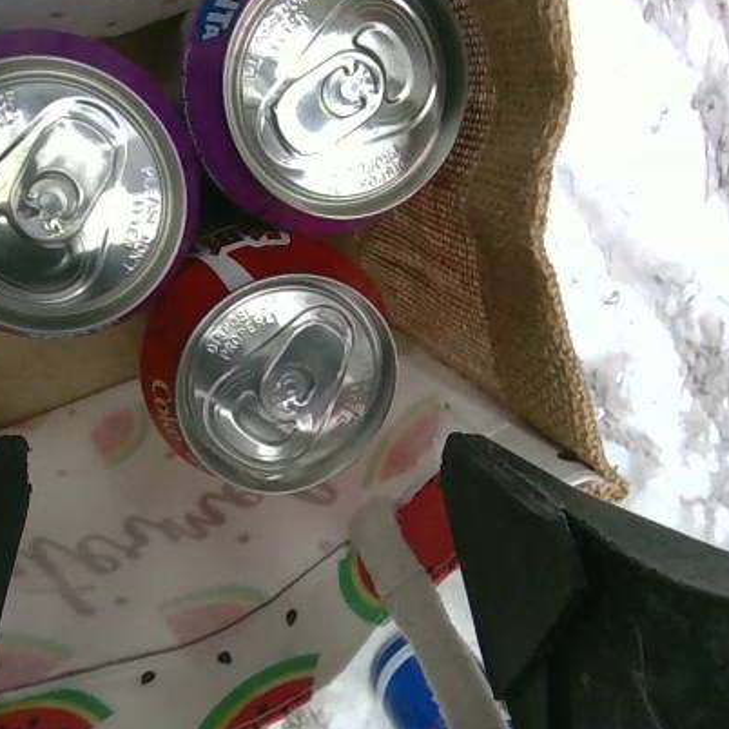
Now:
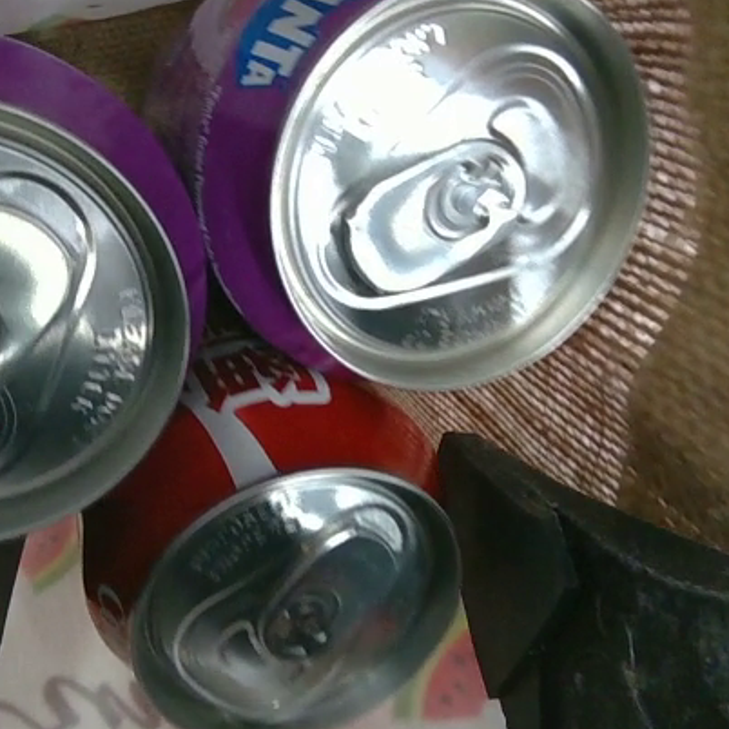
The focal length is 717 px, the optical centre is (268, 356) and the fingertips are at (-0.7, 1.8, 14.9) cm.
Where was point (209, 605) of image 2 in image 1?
[223, 380]
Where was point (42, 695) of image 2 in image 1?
[122, 527]
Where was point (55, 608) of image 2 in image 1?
[123, 473]
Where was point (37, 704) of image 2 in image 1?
[118, 533]
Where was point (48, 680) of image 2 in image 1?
[125, 519]
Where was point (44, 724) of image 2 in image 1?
[124, 544]
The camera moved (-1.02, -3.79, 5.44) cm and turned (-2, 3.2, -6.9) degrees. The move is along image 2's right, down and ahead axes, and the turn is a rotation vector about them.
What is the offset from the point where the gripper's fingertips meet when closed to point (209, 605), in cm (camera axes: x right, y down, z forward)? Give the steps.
In image 1: (223, 380)
Lens distortion: small
Corrected for the turn = (223, 380) rotated by (2, -3.2, 6.9) degrees = (182, 347)
Shift in y = 347 - 605 = -258 px
Pixels from centre = 347 - 356 = -9 px
Depth = (focal length × move down - pixels from centre × move ahead) / shift = (717 × (-3.79) - (-9) × 5.44) / (-258) = (-2717.43 - (-48.96)) / (-258) = -2668.47 / (-258) = 10.3 cm
Right of the camera = (x - centre x) × depth / focal length = (209 - 268) × 10.3 / 717 = -0.8 cm
Down from the camera = (y - centre y) × depth / focal length = (605 - 356) × 10.3 / 717 = 3.6 cm
From the fingertips = (right, down, depth) - fingertips = (-0.8, 3.6, 10.3) - (-0.7, 1.8, 14.9) = (-0.1, 1.8, -4.6) cm
Is that point where the fingertips would close? no
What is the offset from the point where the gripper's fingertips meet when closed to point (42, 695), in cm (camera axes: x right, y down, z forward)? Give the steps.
In image 1: (122, 527)
Lens distortion: small
Corrected for the turn = (122, 527) rotated by (2, -3.2, 6.9) degrees = (63, 482)
Shift in y = 482 - 695 = -213 px
Pixels from centre = 482 - 356 = 126 px
Depth = (focal length × move down - pixels from centre × move ahead) / shift = (717 × (-3.79) - 126 × 5.44) / (-213) = (-2717.43 - 685.44) / (-213) = -3402.87 / (-213) = 16.0 cm
Right of the camera = (x - centre x) × depth / focal length = (42 - 268) × 16.0 / 717 = -5.0 cm
Down from the camera = (y - centre y) × depth / focal length = (695 - 356) × 16.0 / 717 = 7.6 cm
From the fingertips = (right, down, depth) - fingertips = (-5.0, 7.6, 16.0) - (-0.7, 1.8, 14.9) = (-4.3, 5.8, 1.1) cm
Is that point where the fingertips would close? no
